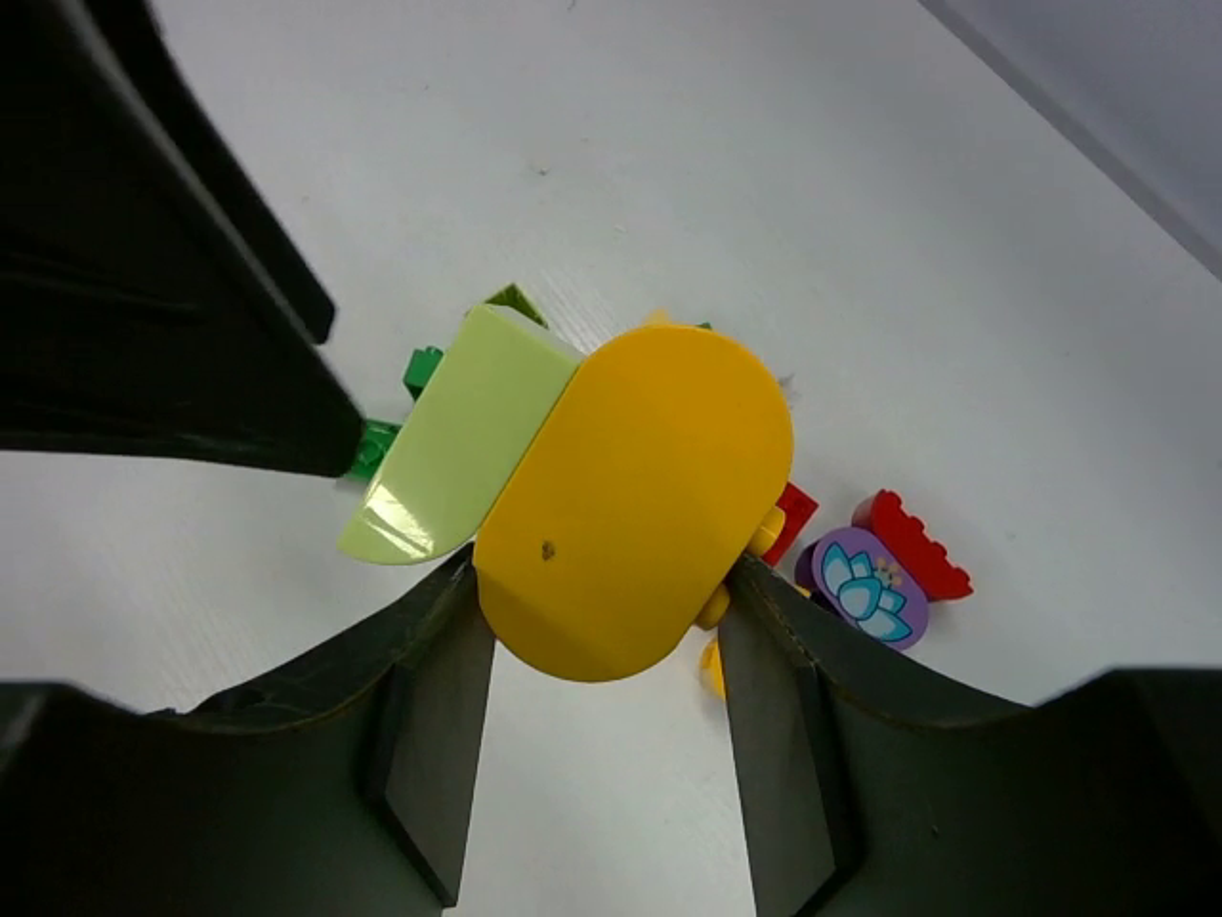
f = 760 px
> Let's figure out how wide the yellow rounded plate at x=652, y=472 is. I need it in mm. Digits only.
37
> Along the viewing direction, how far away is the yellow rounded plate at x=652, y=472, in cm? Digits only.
11.7
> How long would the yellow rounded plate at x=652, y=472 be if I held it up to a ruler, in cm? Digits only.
6.2
